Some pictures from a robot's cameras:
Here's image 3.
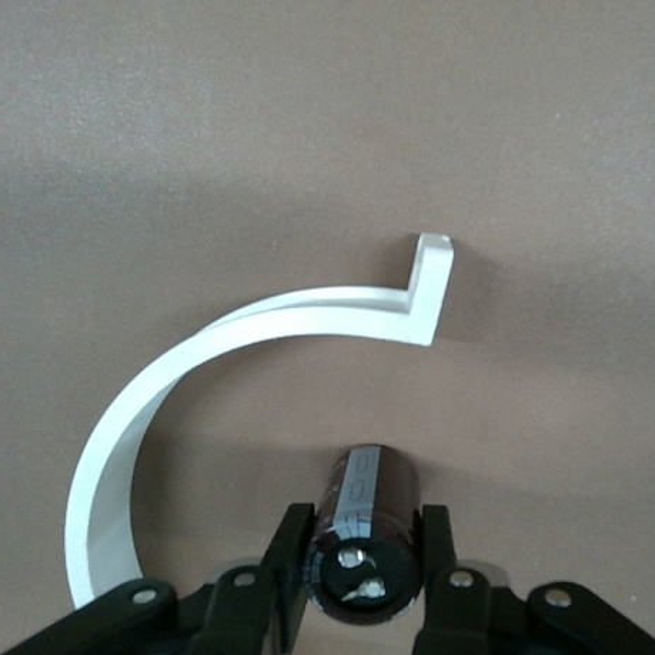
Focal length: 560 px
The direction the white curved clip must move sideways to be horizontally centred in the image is right.
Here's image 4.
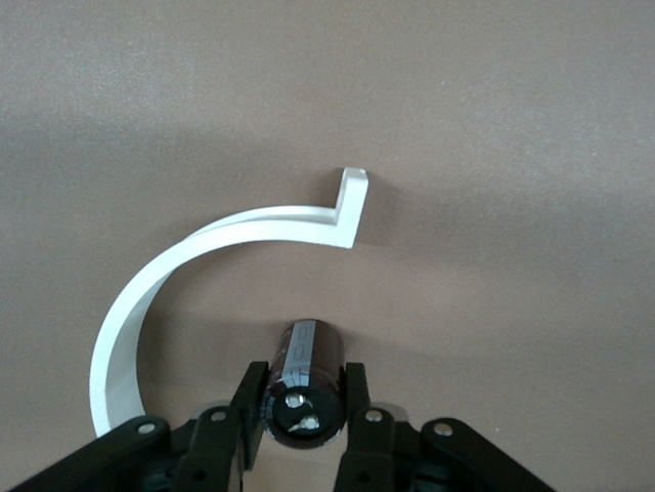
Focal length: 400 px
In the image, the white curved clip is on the left.
